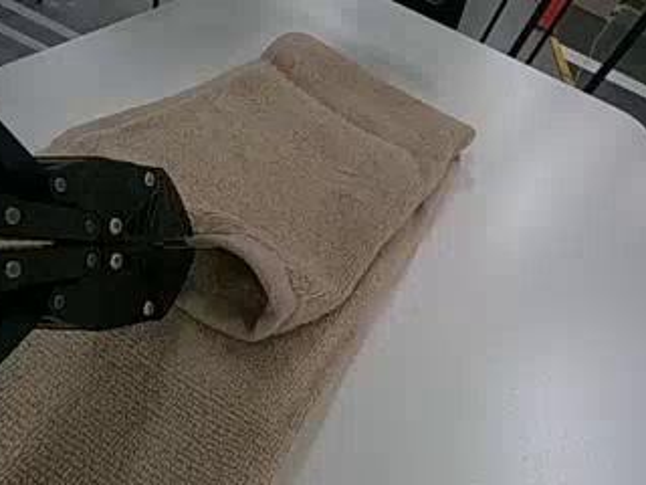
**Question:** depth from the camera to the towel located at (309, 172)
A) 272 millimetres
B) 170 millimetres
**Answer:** A

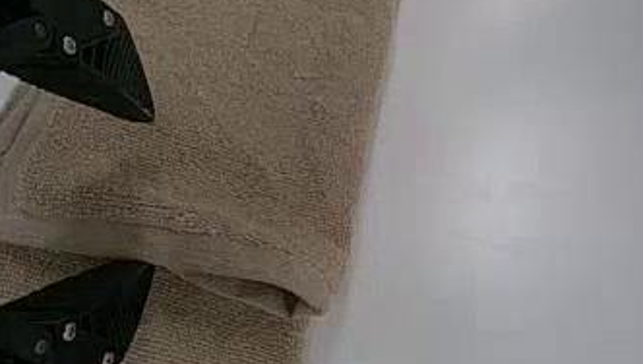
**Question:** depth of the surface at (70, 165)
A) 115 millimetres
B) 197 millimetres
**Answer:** B

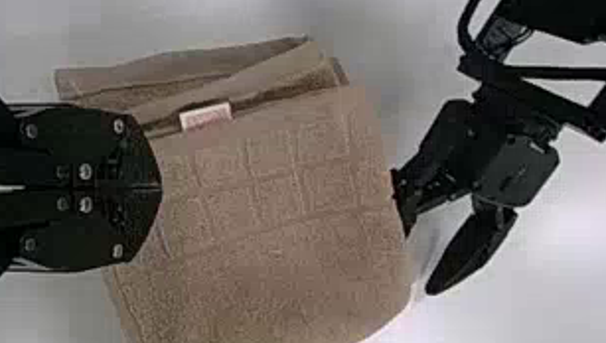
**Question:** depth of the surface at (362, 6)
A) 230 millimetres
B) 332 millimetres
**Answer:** B

